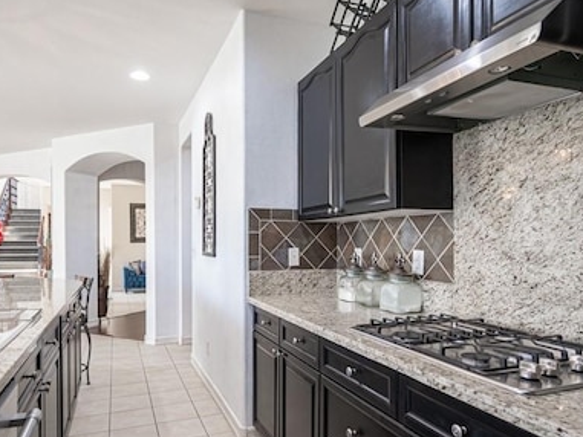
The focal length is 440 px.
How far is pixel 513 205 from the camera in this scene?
5.70 ft

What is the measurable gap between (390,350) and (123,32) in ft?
9.35

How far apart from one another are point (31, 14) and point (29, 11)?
0.04 meters

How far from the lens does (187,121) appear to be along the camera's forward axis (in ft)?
15.8

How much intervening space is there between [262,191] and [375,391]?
1.62m

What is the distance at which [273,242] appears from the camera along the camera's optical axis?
2.78 meters

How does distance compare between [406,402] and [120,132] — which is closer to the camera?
[406,402]

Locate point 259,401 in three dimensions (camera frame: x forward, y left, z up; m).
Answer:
(2.50, 0.19, -1.08)

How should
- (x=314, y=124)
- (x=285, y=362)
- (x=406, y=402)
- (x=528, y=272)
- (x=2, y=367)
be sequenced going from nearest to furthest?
(x=2, y=367) → (x=406, y=402) → (x=528, y=272) → (x=285, y=362) → (x=314, y=124)

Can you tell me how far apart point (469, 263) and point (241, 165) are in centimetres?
149

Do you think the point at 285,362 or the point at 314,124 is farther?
the point at 314,124

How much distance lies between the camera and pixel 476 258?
189 cm

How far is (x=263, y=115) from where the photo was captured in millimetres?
2814

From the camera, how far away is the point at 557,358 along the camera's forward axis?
1.21m

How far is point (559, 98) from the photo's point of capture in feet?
5.17

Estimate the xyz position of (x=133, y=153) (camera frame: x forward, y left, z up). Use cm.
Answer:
(546, 201, 82)

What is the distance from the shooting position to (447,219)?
6.76 ft

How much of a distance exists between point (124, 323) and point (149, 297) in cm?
158

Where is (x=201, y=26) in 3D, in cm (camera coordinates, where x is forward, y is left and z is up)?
(304, 63, 131)

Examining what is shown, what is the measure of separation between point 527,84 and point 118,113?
14.7ft

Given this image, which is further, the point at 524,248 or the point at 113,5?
the point at 113,5

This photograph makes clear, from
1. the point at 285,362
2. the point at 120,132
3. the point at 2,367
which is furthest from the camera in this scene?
the point at 120,132

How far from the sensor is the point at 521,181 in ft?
5.61
